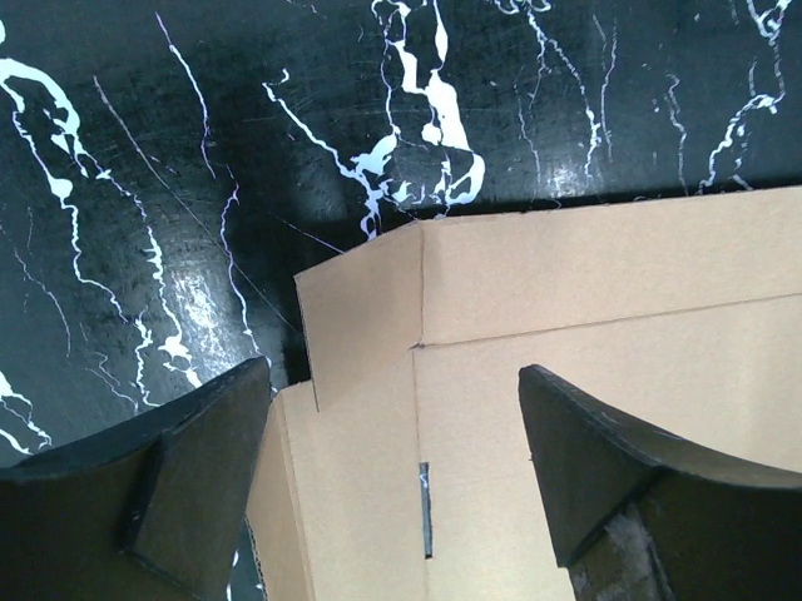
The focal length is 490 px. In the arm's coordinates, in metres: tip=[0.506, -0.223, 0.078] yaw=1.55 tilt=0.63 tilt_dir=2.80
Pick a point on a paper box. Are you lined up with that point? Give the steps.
Paper box: at (661, 306)
Going straight down, the gripper lands at: (372, 325)
Gap right in the image ≈ 0.143 m
Gap up in the image ≈ -0.003 m
Image right, in the arm's axes = (cos(yaw), sin(yaw)) = (cos(1.55), sin(1.55)) = (0.021, 1.000)
Image up, in the arm's axes = (-sin(yaw), cos(yaw)) = (-1.000, 0.021)
Move = gap right × image right + gap up × image up = 0.143 × (0.021, 1.000) + (-0.003) × (-1.000, 0.021) = (0.006, 0.143) m
Goal = tip + move = (0.506, -0.223) + (0.006, 0.143) = (0.512, -0.080) m
Length of the move = √(0.006² + 0.143²) = 0.143 m
Lined up (within 0.02 m)? 0.143 ≥ 0.02, so no
